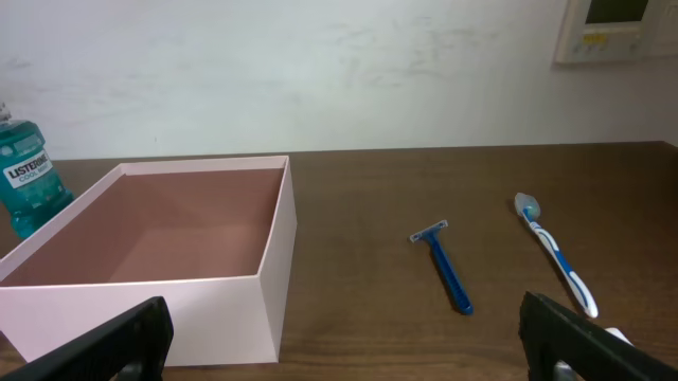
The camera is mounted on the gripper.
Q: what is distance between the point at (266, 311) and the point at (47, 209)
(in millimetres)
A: 373 mm
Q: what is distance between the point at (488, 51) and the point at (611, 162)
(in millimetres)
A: 265 mm
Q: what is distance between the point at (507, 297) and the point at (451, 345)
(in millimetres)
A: 80 mm
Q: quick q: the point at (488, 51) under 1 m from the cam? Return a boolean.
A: True
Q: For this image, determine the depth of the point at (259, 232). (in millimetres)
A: 415 mm
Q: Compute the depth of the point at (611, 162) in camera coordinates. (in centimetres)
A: 54.3 cm
